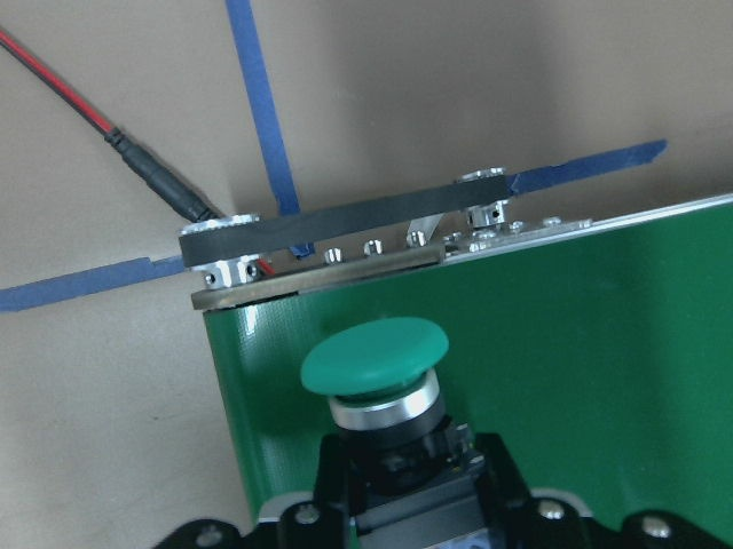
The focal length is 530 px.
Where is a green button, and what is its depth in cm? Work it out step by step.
Position in the image: (378, 355)
Edge pixels: (301, 374), (446, 338)
Span in pixels = sqrt((446 - 301)**2 + (374 - 338)**2) = 149 px
Actual span ~ 4.1 cm
Distance from the camera = focal length * actual span / span in pixels = 530 * 4.1 / 149 = 14.6 cm
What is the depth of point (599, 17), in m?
0.252
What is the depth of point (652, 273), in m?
0.189
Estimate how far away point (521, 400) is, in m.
0.184
